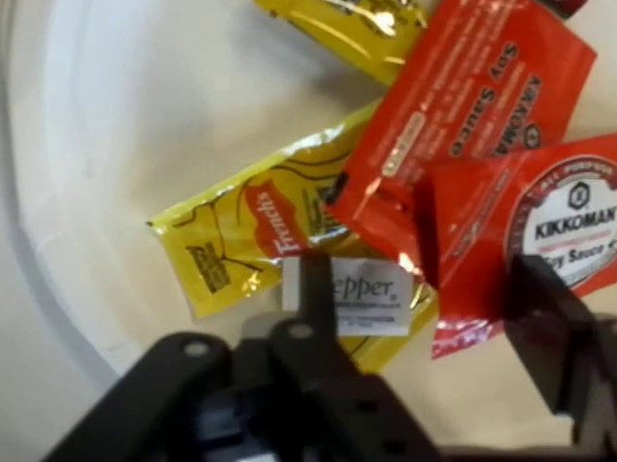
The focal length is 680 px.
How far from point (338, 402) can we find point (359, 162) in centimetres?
7.2

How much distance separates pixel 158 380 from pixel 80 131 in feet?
0.29

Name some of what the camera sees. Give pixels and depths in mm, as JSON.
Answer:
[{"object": "orange sachet", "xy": [557, 201], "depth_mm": 174}, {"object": "white plate", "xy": [139, 68], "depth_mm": 177}]

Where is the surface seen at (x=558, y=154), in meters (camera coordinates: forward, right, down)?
(0.171, 0.062, -0.019)

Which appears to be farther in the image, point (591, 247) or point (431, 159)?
point (591, 247)

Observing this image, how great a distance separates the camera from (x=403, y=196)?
0.16 m

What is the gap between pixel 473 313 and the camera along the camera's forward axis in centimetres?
16.4

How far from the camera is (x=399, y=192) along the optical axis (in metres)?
0.16

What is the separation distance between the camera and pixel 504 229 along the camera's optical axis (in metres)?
0.17

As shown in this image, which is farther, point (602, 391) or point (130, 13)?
point (130, 13)

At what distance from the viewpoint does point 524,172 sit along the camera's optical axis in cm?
16.5

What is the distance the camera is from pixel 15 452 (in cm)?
21.7

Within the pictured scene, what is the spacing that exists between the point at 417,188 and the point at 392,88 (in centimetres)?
2.5

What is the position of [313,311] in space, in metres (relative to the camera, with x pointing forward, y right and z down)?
(0.135, 0.001, 0.016)

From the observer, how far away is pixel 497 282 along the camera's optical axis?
16.7 centimetres

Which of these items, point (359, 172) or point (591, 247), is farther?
point (591, 247)

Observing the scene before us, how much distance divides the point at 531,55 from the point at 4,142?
0.468 ft

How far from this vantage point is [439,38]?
0.552ft
